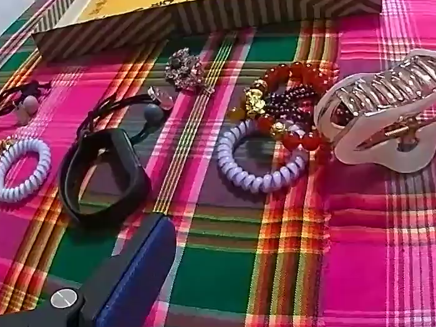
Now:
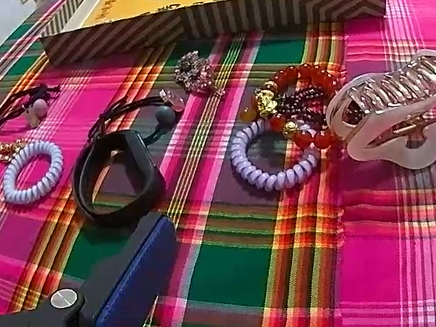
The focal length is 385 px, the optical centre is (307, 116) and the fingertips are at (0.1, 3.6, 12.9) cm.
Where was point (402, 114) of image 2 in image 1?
[393, 116]
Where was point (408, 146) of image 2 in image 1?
[400, 149]
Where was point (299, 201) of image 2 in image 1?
[285, 205]
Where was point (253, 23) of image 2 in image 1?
[246, 20]
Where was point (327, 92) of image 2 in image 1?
[318, 91]
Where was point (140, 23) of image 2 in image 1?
[132, 19]
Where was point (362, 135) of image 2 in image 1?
[350, 137]
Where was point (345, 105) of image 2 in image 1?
[334, 106]
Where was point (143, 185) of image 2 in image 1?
[127, 185]
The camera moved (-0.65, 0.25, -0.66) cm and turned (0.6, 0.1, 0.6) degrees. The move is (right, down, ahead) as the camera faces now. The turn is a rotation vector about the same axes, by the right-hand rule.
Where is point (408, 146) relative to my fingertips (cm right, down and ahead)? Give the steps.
Match in image 1: (400, 149)
Lens distortion: small
Without the rotation = (400, 149) rotated by (-0.6, -0.1, -0.6) degrees = (400, 152)
Disparity in x = 400 - 408 = -8 px, too small to triangulate
Depth ~ 20.6 cm
Right of the camera ~ 5.6 cm
Down from the camera ~ 1.6 cm
Offset = (right, down, depth) - fingertips = (5.6, 1.6, 20.6) - (0.1, 3.6, 12.9) = (5.5, -2.0, 7.7) cm
Between the fingers? no
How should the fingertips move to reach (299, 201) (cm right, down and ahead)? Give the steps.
Match in image 1: (285, 205)
Lens distortion: small
Without the rotation = (285, 205) rotated by (-0.6, -0.1, -0.6) degrees = (285, 209)
Disparity in x = 285 - 299 = -14 px
Pixels from centre = 285 - 307 = -22 px
Depth = (focal length * move right - pixels from centre * move ahead) / disparity = (385 * (-0.65) - (-22) * (-0.66)) / (-14) = (-250.25 - 14.52) / (-14) = -264.77 / (-14) = 18.9 cm
Right of the camera = (x - centre x) * depth / focal length = (299 - 307) * 18.9 / 385 = -0.4 cm
Down from the camera = (y - centre y) * depth / focal length = (201 - 116) * 18.9 / 385 = 4.2 cm
Offset = (right, down, depth) - fingertips = (-0.4, 4.2, 18.9) - (0.1, 3.6, 12.9) = (-0.5, 0.6, 6.0) cm
Between the fingers? no
